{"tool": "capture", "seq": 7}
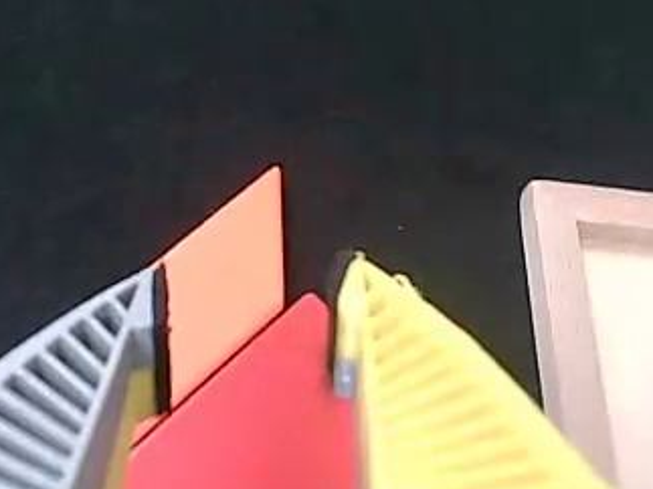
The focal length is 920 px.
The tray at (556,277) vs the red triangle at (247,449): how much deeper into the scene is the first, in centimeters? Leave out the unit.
3.1
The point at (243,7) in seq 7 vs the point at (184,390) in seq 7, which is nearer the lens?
point at (184,390) in seq 7
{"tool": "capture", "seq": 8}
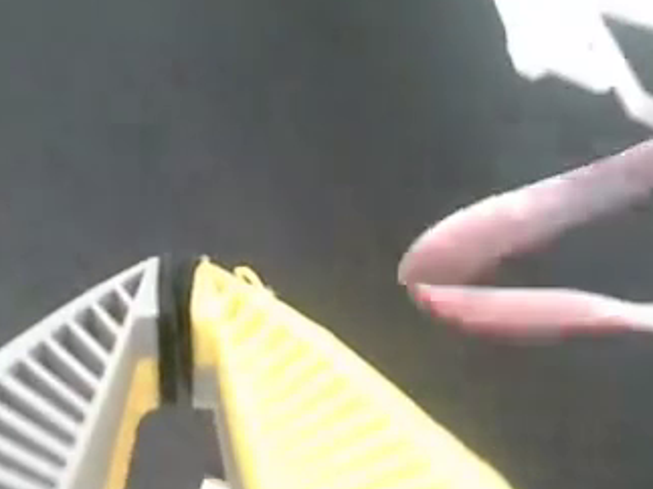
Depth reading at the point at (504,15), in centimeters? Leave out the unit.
29.7
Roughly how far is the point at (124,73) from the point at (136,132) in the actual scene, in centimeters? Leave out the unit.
2.2
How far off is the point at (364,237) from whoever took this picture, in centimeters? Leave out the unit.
29.8
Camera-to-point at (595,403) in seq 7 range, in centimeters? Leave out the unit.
20.5
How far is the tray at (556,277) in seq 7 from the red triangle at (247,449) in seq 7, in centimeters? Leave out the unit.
8.0
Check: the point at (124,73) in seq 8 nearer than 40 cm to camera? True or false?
true
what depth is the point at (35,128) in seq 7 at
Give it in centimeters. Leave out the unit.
21.3
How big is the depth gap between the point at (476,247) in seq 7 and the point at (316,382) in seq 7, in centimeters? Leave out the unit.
3.1
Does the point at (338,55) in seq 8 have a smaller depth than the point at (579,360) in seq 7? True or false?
false
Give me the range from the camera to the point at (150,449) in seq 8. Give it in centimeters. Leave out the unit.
30.4
